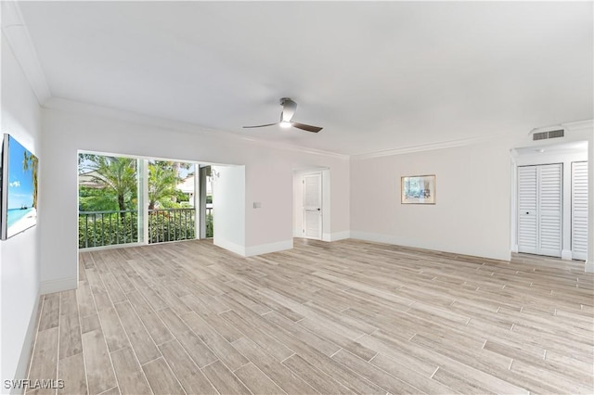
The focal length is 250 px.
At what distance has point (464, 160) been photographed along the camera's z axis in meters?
5.62

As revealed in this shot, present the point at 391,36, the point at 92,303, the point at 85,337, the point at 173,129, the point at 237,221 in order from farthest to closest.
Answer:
the point at 237,221 > the point at 173,129 > the point at 92,303 > the point at 85,337 > the point at 391,36

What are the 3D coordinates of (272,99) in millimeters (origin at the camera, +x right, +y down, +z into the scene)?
(-328, -1305, 3266)

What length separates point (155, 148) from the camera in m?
4.20

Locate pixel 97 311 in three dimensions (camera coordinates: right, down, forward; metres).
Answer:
(-2.35, 1.34, 2.89)

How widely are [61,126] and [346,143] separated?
5161 millimetres

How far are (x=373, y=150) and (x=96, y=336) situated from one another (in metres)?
6.63

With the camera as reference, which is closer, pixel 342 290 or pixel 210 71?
pixel 210 71

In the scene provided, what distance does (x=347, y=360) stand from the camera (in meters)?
2.04

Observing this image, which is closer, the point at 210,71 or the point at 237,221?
the point at 210,71

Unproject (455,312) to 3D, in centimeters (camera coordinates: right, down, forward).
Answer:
(183, 134, 284)

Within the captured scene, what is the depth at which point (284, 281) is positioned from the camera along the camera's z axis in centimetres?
390

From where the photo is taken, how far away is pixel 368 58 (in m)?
2.30

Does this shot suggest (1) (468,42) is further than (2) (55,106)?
No

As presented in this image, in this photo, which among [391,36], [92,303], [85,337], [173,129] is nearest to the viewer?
[391,36]

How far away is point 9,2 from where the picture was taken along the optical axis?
1.63m

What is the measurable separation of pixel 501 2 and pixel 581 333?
3147 millimetres

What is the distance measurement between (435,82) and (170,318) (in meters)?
3.98

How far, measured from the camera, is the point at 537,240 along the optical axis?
5.66m

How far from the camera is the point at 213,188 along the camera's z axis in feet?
22.0

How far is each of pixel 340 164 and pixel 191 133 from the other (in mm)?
4523

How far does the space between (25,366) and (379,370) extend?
277 cm

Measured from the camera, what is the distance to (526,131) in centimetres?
469
